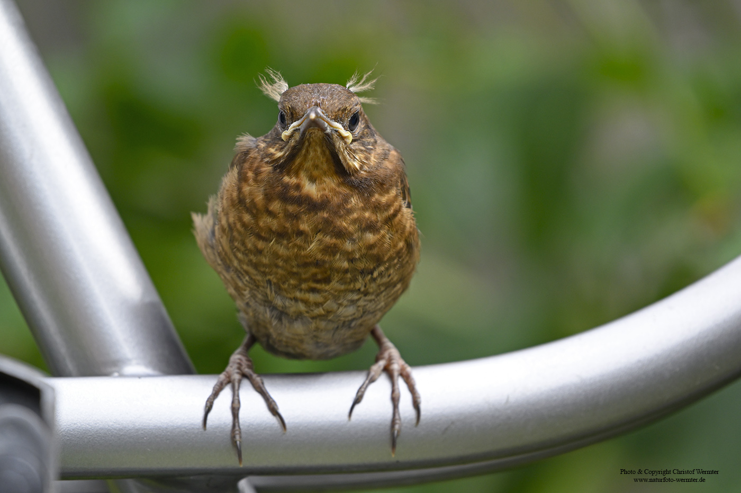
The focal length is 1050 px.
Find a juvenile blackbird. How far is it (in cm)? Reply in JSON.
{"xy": [314, 239], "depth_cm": 34.1}
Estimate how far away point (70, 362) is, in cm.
29.5
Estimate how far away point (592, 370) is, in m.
0.289
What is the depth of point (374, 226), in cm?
34.7
